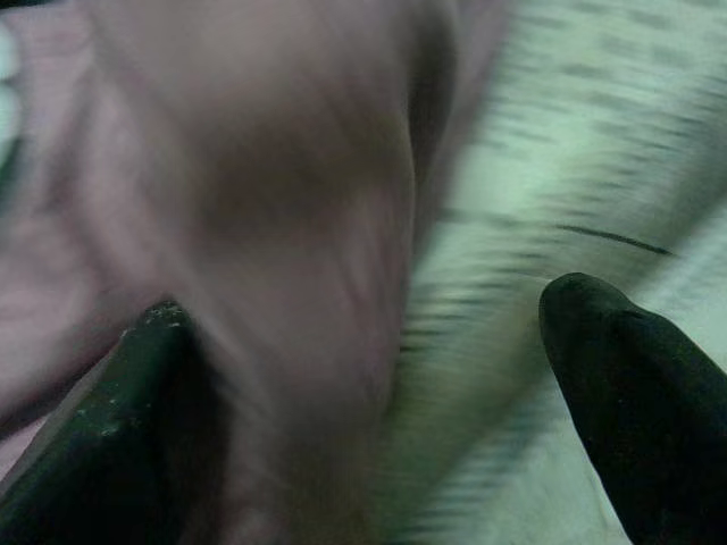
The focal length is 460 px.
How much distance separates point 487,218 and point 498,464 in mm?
66

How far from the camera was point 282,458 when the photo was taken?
0.213 feet

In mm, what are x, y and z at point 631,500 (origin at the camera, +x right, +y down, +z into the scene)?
(36, 31, 62)

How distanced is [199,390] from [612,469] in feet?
0.213

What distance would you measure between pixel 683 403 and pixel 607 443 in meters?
0.018

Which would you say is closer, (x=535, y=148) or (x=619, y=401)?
(x=619, y=401)

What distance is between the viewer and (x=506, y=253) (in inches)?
4.01

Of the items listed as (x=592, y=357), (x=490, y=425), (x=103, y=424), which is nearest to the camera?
(x=103, y=424)

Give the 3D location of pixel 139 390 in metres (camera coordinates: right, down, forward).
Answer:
(-0.031, 0.016, 0.062)

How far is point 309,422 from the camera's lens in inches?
2.60

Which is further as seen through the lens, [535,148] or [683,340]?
[535,148]

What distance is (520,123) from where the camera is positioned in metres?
0.099

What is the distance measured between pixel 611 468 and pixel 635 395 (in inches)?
0.48

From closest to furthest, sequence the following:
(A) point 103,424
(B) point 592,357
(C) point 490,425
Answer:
(A) point 103,424 < (B) point 592,357 < (C) point 490,425

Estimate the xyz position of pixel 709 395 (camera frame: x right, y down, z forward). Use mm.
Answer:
(45, 16, 60)

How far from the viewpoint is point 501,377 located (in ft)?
0.325

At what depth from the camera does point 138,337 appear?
67mm

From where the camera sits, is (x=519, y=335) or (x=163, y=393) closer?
(x=163, y=393)

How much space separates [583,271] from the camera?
107mm

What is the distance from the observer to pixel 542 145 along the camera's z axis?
0.100 metres

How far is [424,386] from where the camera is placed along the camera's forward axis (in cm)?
9.2

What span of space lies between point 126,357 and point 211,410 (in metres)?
0.016
